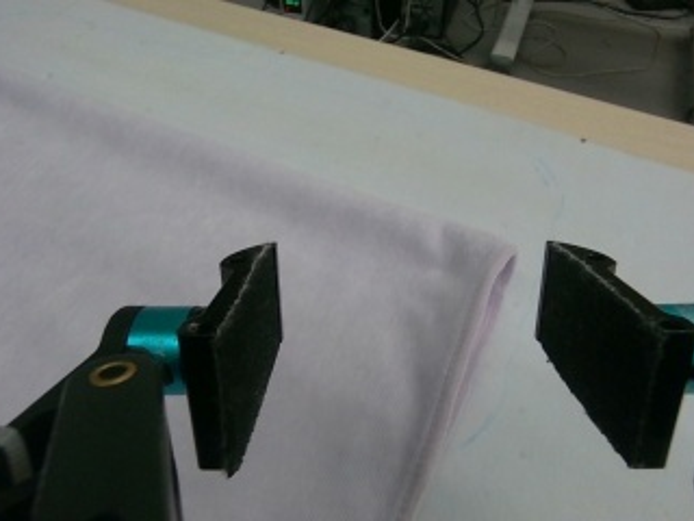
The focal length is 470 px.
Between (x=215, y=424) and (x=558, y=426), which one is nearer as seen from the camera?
(x=215, y=424)

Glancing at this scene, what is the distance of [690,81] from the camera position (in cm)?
135.7

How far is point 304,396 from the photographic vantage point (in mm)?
175

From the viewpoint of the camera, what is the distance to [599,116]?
29.8 cm

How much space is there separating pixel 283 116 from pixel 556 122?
0.169 meters

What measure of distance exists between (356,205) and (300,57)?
0.140 m

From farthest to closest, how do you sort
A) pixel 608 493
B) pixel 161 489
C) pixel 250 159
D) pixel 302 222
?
pixel 250 159
pixel 302 222
pixel 608 493
pixel 161 489

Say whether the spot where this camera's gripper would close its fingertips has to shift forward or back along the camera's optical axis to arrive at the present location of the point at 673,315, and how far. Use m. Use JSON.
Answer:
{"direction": "back", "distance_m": 0.043}

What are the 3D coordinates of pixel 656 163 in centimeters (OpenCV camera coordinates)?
(16.7, -5.2, 24.7)

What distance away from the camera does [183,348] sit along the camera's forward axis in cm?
7.1

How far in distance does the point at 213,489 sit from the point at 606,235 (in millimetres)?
198

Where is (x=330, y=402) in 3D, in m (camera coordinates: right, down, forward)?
(-0.006, 0.052, 0.173)

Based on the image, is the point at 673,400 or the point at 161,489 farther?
the point at 673,400

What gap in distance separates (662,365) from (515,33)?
165.0 centimetres

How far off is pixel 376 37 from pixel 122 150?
56.27 inches

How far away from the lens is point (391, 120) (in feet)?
0.892

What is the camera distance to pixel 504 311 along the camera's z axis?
0.195m

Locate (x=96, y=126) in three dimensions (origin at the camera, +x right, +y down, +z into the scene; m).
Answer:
(-0.142, -0.076, 0.272)

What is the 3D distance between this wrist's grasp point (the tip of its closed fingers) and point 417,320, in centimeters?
8.5

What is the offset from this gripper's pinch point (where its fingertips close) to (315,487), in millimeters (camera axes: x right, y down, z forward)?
(-23, 69, 44)

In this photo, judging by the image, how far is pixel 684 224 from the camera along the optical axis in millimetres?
222

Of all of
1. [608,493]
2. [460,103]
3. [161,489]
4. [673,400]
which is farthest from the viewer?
[460,103]

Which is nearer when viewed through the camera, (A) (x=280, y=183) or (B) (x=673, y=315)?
(B) (x=673, y=315)

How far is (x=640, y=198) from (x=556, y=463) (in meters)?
0.146

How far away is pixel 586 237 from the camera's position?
8.58 inches

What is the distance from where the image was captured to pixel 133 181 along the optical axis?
24.4cm

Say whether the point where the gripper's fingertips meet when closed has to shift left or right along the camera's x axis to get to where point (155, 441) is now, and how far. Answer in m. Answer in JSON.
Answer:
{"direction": "left", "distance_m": 0.034}
